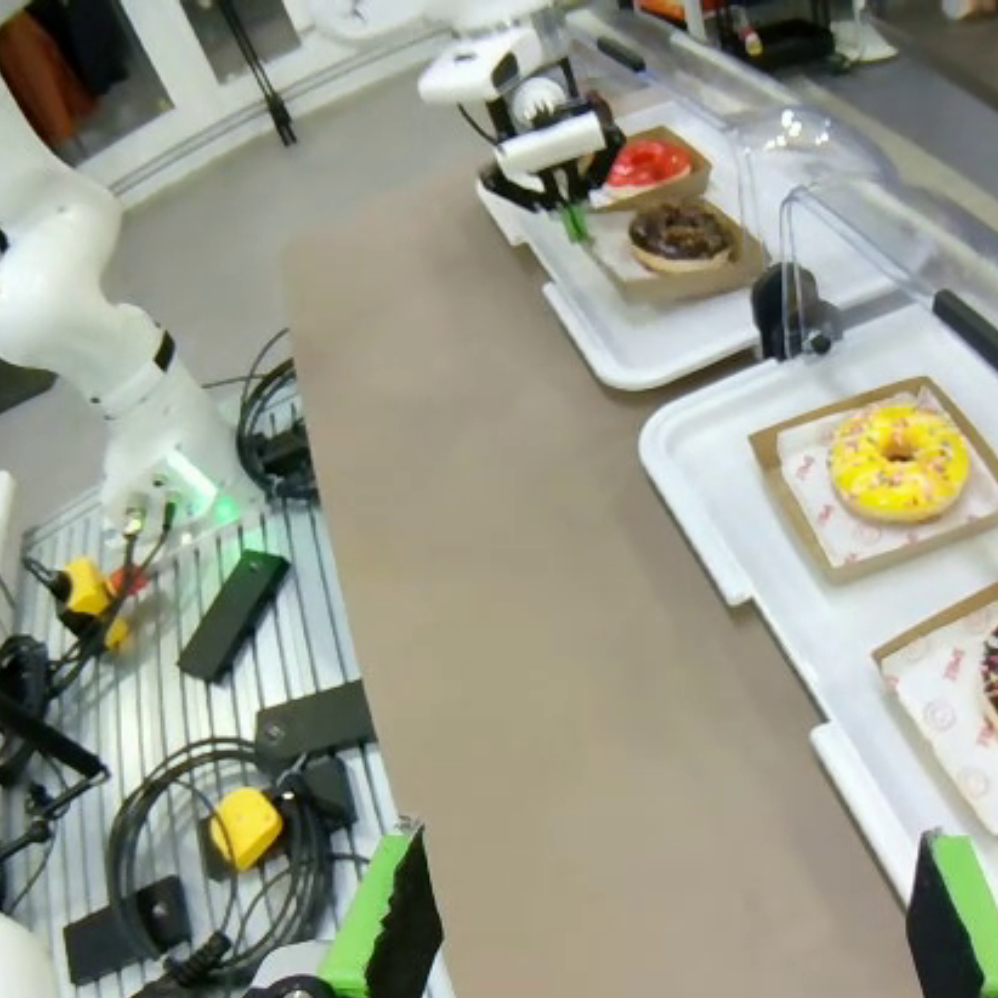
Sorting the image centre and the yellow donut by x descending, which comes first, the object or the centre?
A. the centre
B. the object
B.
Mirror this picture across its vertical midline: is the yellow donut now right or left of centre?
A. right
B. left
B.
